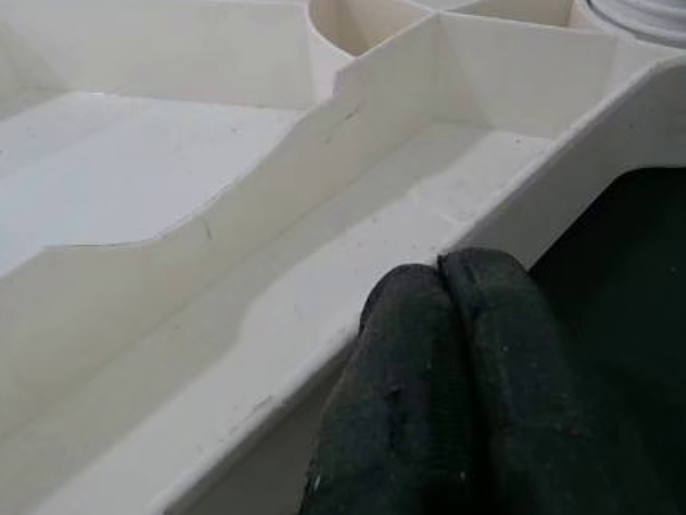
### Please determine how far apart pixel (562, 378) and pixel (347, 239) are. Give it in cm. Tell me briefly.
Looks like 10.5 cm.

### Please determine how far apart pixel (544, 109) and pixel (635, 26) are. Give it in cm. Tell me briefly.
Looks like 3.2 cm.

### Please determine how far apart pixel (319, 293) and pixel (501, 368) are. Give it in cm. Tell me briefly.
Looks like 9.1 cm.

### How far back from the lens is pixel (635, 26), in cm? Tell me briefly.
Around 15.8 cm.

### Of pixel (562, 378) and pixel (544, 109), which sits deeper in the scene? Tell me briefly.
That would be pixel (544, 109).

